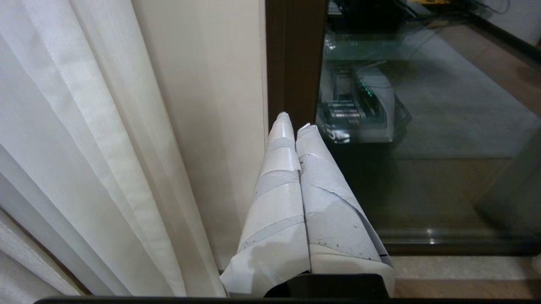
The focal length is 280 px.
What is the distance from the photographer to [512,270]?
966 mm

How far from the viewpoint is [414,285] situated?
3.080ft

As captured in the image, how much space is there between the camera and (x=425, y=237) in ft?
3.307

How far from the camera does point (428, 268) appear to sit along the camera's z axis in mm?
970

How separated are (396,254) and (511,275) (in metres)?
0.394

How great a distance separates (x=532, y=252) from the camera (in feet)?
3.331

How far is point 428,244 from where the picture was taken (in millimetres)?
1003

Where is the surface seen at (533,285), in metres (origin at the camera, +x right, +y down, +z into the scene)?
(0.911, 0.445, 0.936)

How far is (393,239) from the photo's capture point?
1.005m

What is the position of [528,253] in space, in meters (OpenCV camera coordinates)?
(0.973, 0.365, 1.015)

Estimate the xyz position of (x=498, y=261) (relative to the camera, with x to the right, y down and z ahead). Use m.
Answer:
(0.834, 0.382, 0.985)

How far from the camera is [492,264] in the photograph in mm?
978

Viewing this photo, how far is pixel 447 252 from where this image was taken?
101.0 centimetres
